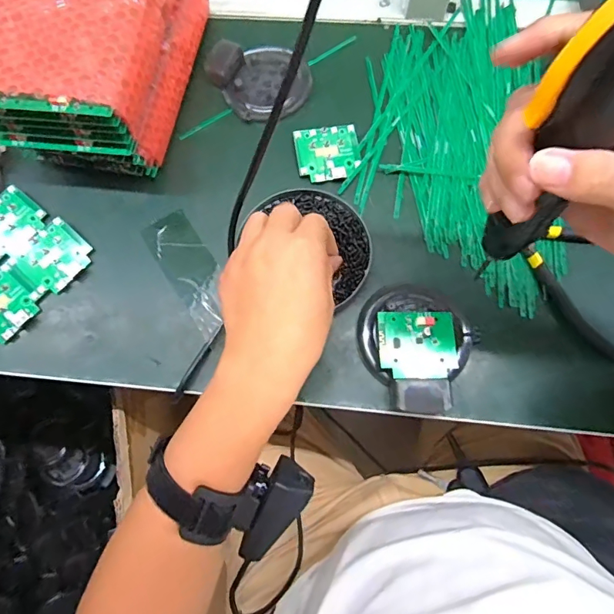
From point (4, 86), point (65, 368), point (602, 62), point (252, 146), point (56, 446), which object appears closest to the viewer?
point (602, 62)

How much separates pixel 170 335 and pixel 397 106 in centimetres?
30.8

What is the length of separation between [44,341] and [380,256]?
0.304 metres

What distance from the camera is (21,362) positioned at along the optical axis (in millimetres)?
378

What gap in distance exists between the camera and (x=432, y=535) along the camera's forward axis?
38.7 cm

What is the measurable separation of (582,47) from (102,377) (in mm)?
379

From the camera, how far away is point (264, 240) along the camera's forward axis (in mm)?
307

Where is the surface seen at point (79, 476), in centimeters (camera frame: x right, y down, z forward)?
(-41.5, 30.7, 82.3)

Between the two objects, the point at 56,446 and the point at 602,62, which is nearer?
the point at 602,62

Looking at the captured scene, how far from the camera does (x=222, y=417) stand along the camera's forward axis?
0.288 m

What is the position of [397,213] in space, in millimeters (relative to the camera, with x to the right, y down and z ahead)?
(83, -86, 409)

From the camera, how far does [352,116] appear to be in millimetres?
433

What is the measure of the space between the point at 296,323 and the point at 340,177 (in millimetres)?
181

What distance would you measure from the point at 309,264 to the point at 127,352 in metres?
0.189

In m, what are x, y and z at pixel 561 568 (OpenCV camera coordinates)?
(0.183, 0.187, 0.347)

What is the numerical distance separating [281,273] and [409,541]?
0.257 metres

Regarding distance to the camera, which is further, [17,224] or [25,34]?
[17,224]

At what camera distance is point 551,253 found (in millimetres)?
394

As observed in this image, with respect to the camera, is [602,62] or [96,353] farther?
[96,353]

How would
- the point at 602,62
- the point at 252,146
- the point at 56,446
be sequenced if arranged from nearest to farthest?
the point at 602,62
the point at 252,146
the point at 56,446

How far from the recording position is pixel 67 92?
312mm

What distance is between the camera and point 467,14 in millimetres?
459

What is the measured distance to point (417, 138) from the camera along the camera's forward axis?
1.391 feet
